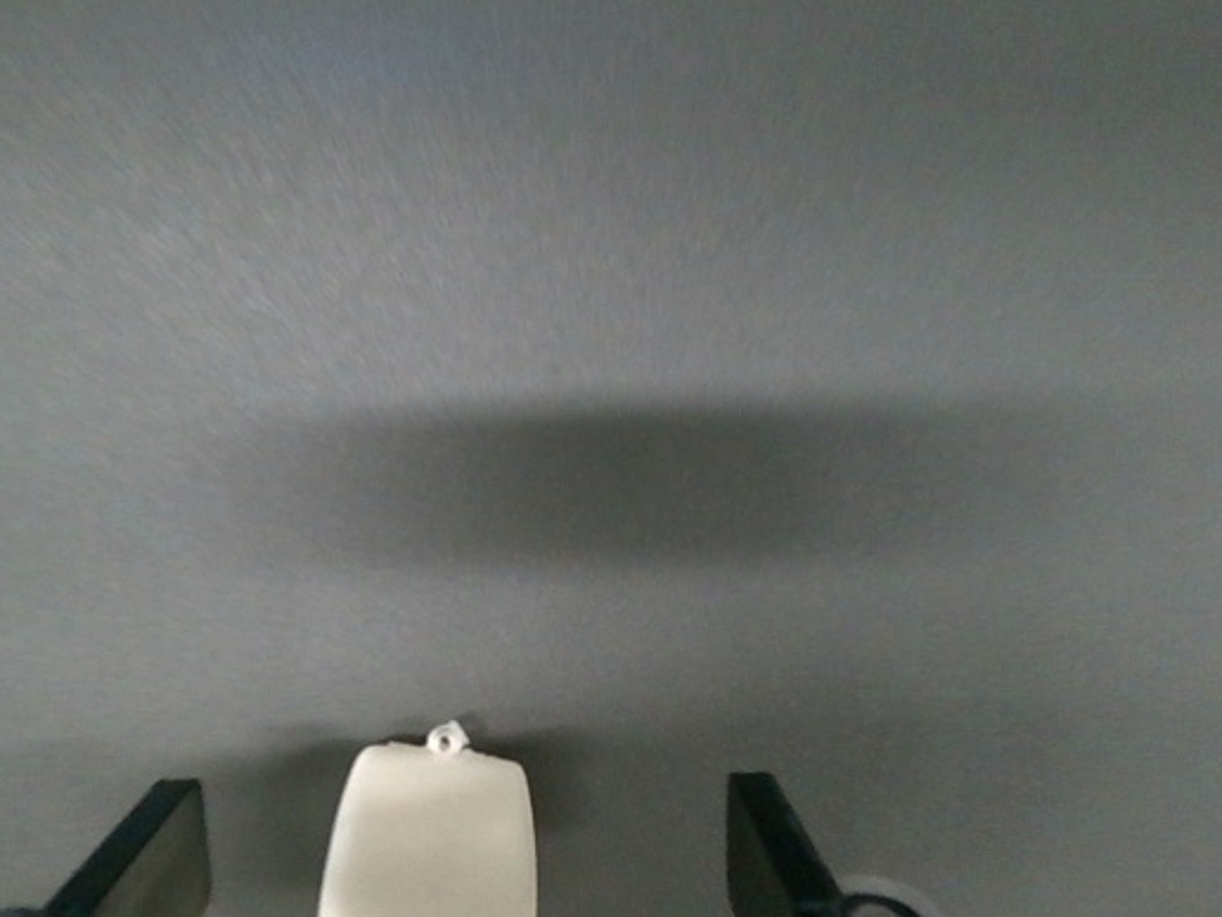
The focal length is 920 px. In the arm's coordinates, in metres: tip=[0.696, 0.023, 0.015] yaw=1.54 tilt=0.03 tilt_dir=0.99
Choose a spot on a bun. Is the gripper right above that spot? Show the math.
Bun: pixel (432, 906)
Spot straight below the gripper: (470, 838)
Gap right in the picture ≈ -0.006 m
Gap up in the picture ≈ -0.004 m
Picture right, in the arm's axes = (cos(yaw), sin(yaw)) = (cos(1.54), sin(1.54)) = (0.031, 1.000)
Picture up, in the arm's axes = (-sin(yaw), cos(yaw)) = (-1.000, 0.031)
Move = gap right × picture right + gap up × picture up = -0.006 × (0.031, 1.000) + (-0.004) × (-1.000, 0.031) = (0.004, -0.006) m
Goal = tip + move = (0.696, 0.023) + (0.004, -0.006) = (0.700, 0.017) m
Distance to move = √(0.004² + (-0.006)²) = 0.007 m
Lined up (within 0.02 m)? 0.007 < 0.02, so yes
